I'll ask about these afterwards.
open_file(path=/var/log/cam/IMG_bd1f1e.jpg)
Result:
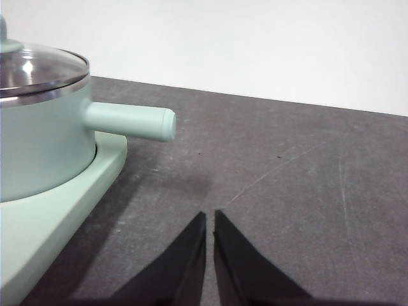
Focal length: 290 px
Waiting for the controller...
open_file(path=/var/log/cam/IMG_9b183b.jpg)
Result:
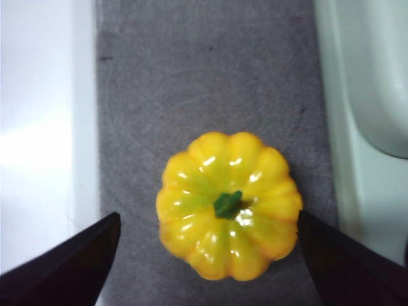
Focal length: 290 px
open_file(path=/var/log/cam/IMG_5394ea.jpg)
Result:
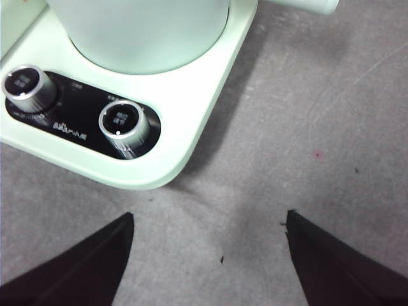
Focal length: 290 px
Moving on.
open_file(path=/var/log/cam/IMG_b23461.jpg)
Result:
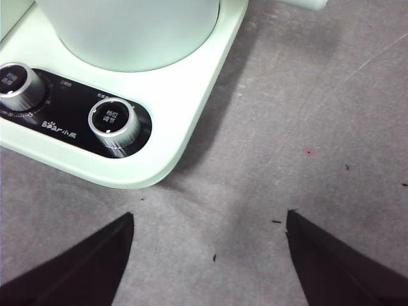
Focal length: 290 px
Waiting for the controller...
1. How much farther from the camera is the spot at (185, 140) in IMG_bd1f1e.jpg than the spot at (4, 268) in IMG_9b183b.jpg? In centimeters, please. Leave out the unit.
29.3
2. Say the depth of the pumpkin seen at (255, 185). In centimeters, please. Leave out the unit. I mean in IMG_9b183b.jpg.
14.4
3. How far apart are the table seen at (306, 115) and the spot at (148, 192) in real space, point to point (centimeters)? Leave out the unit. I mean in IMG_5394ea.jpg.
17.5
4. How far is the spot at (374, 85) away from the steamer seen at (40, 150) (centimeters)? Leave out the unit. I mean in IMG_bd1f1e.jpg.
69.7
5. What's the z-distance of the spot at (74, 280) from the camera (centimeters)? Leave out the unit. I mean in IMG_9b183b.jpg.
8.8
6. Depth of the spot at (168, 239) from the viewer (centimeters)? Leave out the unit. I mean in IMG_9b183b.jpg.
14.3
